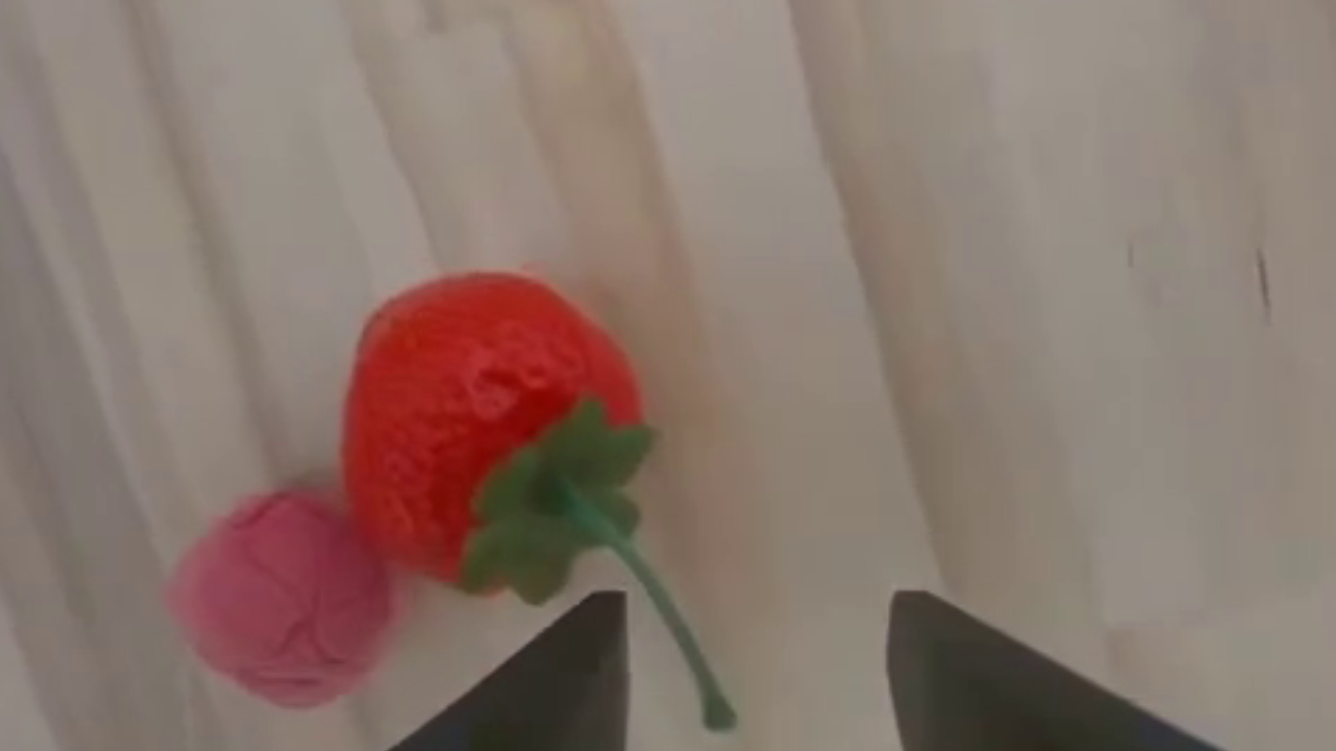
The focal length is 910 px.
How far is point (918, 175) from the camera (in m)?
0.13
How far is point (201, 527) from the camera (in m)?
0.14
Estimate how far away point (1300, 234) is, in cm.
12.9
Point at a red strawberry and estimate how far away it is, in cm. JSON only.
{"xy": [485, 445], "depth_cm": 10.4}
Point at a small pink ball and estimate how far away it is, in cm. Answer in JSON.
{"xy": [285, 594], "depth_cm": 12.6}
